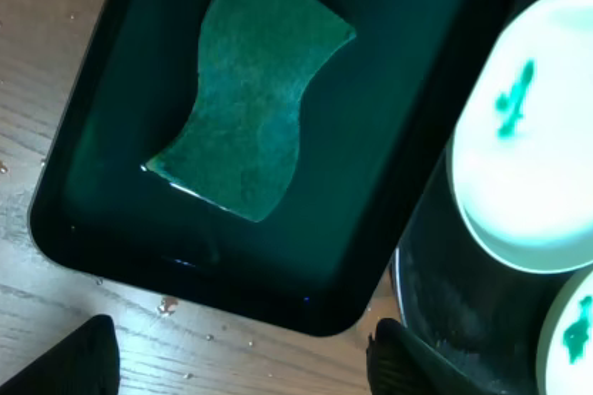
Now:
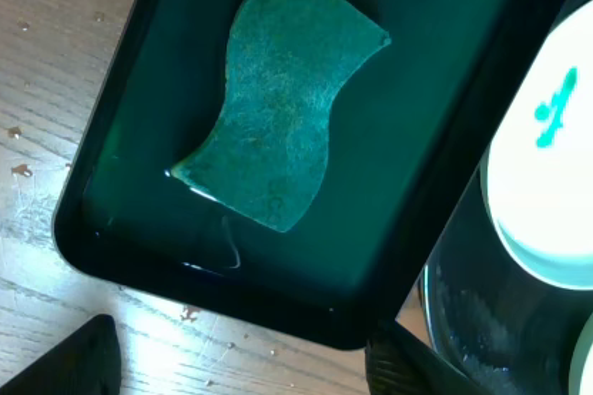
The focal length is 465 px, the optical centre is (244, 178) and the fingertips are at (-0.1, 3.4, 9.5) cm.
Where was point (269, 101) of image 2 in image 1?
[240, 94]
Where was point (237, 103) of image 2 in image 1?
[209, 96]
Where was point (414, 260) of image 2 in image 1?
[384, 247]
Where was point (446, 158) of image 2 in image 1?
[413, 148]
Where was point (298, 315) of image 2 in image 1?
[276, 305]
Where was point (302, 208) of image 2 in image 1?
[276, 198]
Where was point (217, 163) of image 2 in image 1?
[191, 155]
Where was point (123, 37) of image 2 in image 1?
[95, 33]
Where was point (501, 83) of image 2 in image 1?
[460, 75]
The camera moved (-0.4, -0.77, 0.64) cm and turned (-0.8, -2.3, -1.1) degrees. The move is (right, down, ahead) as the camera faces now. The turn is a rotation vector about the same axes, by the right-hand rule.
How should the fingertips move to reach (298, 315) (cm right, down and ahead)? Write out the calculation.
Same point in image 1: (276, 305)
Lens distortion: small
Corrected for the turn = (276, 305) rotated by (0.8, 2.3, 1.1) degrees = (292, 299)
Disparity in y = 299 - 315 = -16 px
Pixels from centre = 299 - 178 = 121 px
Depth = (focal length · move down - pixels from centre · move ahead) / disparity = (465 · (-0.77) - 121 · 0.64) / (-16) = (-358.05 - 77.44) / (-16) = -435.49 / (-16) = 27.2 cm
Right of the camera = (x - centre x) · depth / focal length = (298 - 244) · 27.2 / 465 = 3.2 cm
Down from the camera = (y - centre y) · depth / focal length = (315 - 178) · 27.2 / 465 = 8.0 cm
From the fingertips = (right, down, depth) - fingertips = (3.2, 8.0, 27.2) - (-0.1, 3.4, 9.5) = (3.3, 4.6, 17.7) cm
Is that point where the fingertips would close? no
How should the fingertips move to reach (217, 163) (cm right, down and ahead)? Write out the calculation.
Same point in image 1: (191, 155)
Lens distortion: small
Corrected for the turn = (191, 155) rotated by (0.8, 2.3, 1.1) degrees = (210, 148)
Disparity in y = 148 - 163 = -15 px
Pixels from centre = 148 - 178 = -30 px
Depth = (focal length · move down - pixels from centre · move ahead) / disparity = (465 · (-0.77) - (-30) · 0.64) / (-15) = (-358.05 - (-19.2)) / (-15) = -338.85 / (-15) = 22.6 cm
Right of the camera = (x - centre x) · depth / focal length = (217 - 244) · 22.6 / 465 = -1.3 cm
Down from the camera = (y - centre y) · depth / focal length = (163 - 178) · 22.6 / 465 = -0.7 cm
From the fingertips = (right, down, depth) - fingertips = (-1.3, -0.7, 22.6) - (-0.1, 3.4, 9.5) = (-1.2, -4.1, 13.1) cm
Is that point where the fingertips would close? no
